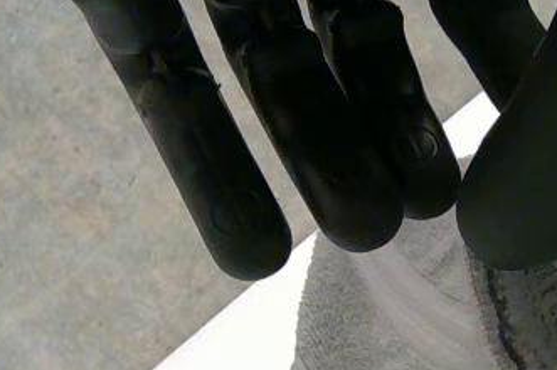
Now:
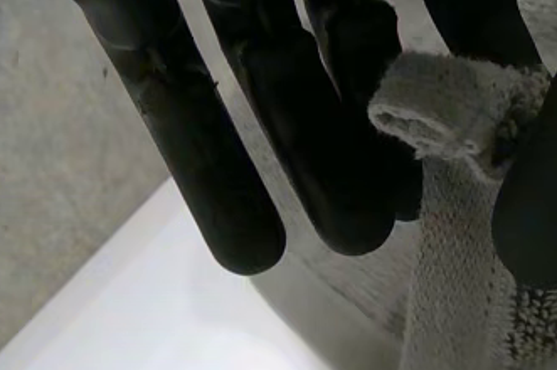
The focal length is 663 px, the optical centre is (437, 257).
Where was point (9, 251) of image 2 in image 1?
[99, 344]
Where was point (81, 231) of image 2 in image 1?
[163, 331]
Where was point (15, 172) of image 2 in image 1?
[116, 276]
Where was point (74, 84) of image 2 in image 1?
[177, 204]
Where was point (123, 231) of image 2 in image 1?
[200, 336]
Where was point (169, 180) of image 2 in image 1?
[245, 293]
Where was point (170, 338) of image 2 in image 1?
out of view
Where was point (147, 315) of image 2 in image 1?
out of view
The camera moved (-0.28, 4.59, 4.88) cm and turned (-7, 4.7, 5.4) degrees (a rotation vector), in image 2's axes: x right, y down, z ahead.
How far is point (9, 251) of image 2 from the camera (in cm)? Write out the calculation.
Same point in image 1: (99, 344)
Lens distortion: small
Without the rotation = (99, 344) rotated by (7, -4.7, -5.4) degrees = (38, 300)
Shift in y = 300 - 251 = 49 px
Pixels from centre = 300 - 257 = 43 px
Depth = (focal length * move down - pixels from centre * move ahead) / shift = (663 * 4.59 - 43 * 4.88) / 49 = (3043.17 - 209.84) / 49 = 2833.33 / 49 = 57.8 cm
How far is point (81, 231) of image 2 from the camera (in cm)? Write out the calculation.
Same point in image 1: (163, 331)
Lens distortion: small
Without the rotation = (163, 331) rotated by (7, -4.7, -5.4) degrees = (104, 280)
Shift in y = 280 - 231 = 49 px
Pixels from centre = 280 - 257 = 23 px
Depth = (focal length * move down - pixels from centre * move ahead) / shift = (663 * 4.59 - 23 * 4.88) / 49 = (3043.17 - 112.24) / 49 = 2930.93 / 49 = 59.8 cm
